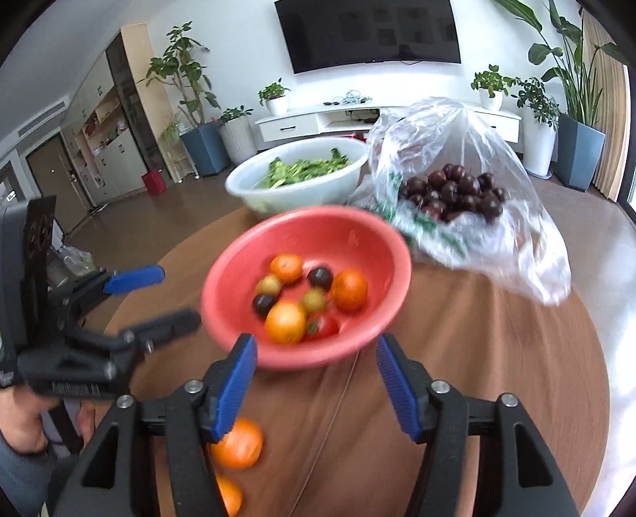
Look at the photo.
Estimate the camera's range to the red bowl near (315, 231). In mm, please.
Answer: 297 mm
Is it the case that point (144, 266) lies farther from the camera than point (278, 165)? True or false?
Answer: True
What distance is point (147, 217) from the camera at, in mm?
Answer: 2026 mm
